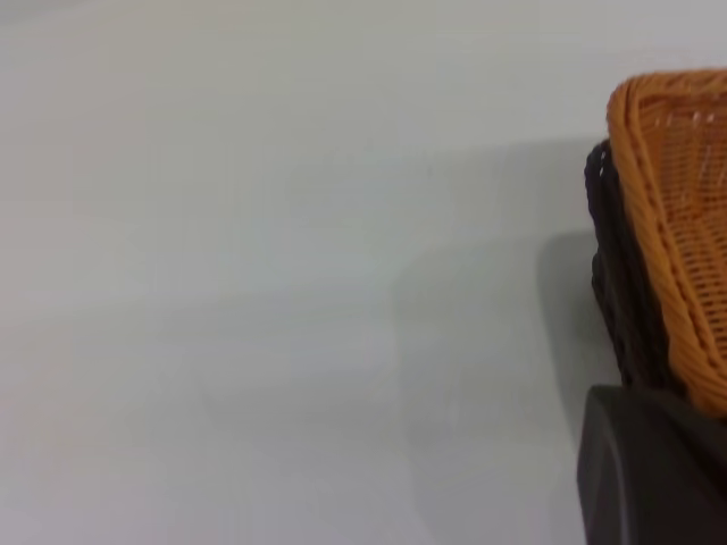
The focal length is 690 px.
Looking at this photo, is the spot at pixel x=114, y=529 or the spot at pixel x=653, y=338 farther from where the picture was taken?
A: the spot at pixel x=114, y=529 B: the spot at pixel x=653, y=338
A
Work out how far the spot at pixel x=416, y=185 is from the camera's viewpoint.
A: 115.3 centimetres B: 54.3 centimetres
B
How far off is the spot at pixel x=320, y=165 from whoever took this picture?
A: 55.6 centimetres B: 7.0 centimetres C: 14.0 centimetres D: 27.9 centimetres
A
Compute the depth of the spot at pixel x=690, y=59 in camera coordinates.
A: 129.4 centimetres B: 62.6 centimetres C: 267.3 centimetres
B
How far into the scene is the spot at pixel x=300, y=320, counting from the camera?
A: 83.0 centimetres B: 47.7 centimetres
B
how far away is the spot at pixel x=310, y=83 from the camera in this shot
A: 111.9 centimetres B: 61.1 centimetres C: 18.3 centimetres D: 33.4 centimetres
B
